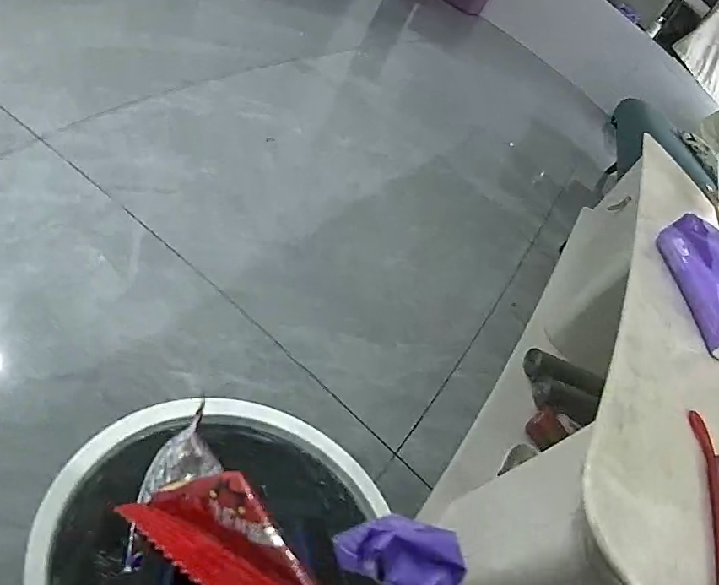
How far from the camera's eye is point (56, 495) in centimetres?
23.7

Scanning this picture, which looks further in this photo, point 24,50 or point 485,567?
point 24,50

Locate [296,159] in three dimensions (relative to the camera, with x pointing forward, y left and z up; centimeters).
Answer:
(101.1, 11.5, 26.8)

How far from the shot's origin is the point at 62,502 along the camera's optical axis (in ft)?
0.776

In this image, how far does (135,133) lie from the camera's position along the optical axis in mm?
864

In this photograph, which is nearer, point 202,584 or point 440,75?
point 202,584

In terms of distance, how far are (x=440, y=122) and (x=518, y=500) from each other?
1291 mm

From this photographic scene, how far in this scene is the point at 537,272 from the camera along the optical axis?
1.188 meters

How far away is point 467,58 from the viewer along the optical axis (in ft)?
7.155

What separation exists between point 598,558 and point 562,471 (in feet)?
0.407

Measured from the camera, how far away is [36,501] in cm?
43.0

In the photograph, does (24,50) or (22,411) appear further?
(24,50)

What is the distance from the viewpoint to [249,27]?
139.7cm

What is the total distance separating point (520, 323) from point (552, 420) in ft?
1.350

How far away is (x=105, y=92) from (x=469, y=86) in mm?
1398

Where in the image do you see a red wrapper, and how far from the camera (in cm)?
(225, 547), 8.4 cm

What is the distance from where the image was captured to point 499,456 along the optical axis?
1.870 ft

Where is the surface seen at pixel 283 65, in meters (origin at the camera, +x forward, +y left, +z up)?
(1.292, 0.170, 0.615)
